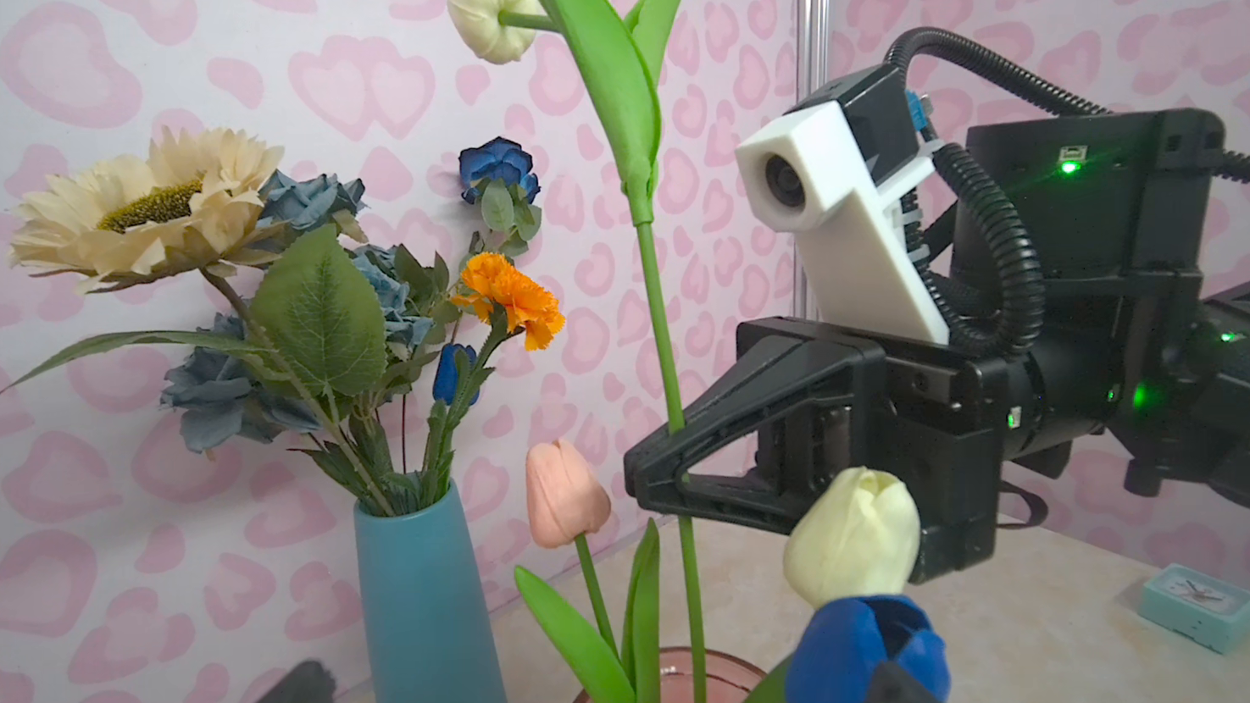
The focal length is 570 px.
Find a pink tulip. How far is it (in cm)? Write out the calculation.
Position in the image: (563, 494)
Edges: (555, 440), (575, 538)
Span in the image = √((575 − 555)² + (538 − 440)²) = 100 px
Real span ≈ 4.0 cm
Depth = focal length × real span / span in the image = 570 × 4.0 / 100 = 22.8 cm
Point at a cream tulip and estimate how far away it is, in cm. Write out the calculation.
Position in the image: (852, 540)
Edges: (786, 547), (919, 522)
Span in the image = √((919 − 786)² + (547 − 522)²) = 135 px
Real span ≈ 3.5 cm
Depth = focal length × real span / span in the image = 570 × 3.5 / 135 = 14.8 cm
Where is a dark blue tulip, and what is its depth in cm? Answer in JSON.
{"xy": [847, 667], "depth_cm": 12.8}
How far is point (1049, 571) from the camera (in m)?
0.591
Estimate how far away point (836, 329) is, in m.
0.213
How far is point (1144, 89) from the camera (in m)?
0.557
